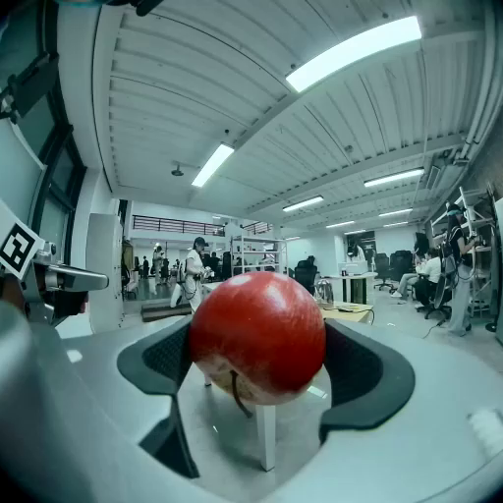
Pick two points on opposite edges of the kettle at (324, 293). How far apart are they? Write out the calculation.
True span ≈ 18.0 cm
Opposite edges: (324, 279), (324, 304)
Span in pixels = 304 − 279 = 25 px
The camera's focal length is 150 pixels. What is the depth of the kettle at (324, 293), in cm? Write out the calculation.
Distance = focal length × true span ÷ span in pixels = 150 × 18.0 ÷ 25 = 108.0 cm
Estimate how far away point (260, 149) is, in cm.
208.0
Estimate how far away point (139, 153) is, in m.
1.73
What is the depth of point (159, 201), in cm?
304.1
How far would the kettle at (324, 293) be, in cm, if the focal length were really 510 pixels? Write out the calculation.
Distance = focal length × true span ÷ span in pixels = 510 × 18.0 ÷ 25 = 367.2 cm
